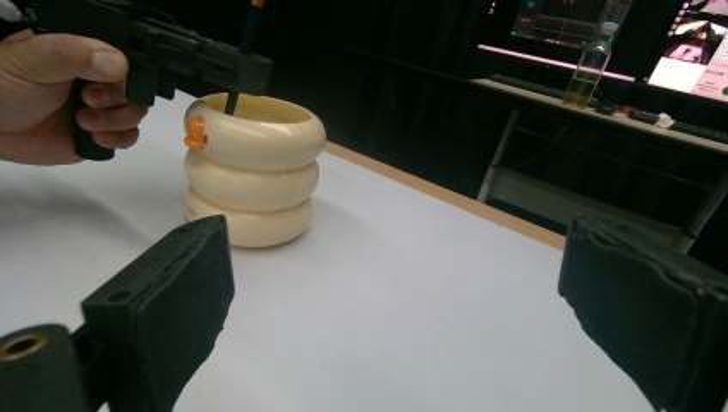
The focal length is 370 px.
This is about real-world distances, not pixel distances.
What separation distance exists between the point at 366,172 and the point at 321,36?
4.454ft

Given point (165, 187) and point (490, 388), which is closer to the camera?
point (490, 388)

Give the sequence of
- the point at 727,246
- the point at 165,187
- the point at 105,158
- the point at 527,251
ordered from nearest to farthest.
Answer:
the point at 105,158
the point at 165,187
the point at 527,251
the point at 727,246

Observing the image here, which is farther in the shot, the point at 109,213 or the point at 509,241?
the point at 509,241

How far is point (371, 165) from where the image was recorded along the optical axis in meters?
0.57

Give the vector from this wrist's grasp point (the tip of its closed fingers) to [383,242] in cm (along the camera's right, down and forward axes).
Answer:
(1.0, 2.7, 22.8)

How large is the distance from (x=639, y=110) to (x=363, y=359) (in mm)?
1511

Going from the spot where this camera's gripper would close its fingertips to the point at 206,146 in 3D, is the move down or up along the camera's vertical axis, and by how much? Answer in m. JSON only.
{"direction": "up", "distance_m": 0.046}

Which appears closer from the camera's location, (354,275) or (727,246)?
(354,275)

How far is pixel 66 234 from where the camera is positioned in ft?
0.85

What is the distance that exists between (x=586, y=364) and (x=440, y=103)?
4.961 ft

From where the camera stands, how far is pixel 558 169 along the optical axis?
161.8 cm

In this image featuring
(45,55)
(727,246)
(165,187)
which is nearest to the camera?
(45,55)

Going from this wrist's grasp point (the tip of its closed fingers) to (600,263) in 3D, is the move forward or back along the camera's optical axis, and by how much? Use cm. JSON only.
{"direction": "back", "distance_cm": 3.5}

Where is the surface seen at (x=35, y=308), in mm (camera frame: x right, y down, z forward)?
(-177, 55, 200)

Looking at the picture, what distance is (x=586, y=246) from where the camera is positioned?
0.08m

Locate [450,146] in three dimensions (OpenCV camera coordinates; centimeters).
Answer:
(40.0, -27.1, 170.9)

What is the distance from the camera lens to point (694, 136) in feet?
3.62

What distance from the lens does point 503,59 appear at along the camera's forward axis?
152.9 cm

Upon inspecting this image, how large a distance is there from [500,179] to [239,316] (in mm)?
1646

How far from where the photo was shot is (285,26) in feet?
5.43

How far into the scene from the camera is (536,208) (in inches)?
66.63

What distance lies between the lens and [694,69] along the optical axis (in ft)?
4.14

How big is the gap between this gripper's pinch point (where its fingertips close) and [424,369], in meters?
0.14

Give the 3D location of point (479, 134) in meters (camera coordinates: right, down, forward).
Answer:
(0.515, -0.315, 1.649)

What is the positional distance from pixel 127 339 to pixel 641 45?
1.73m

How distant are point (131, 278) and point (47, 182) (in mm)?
333
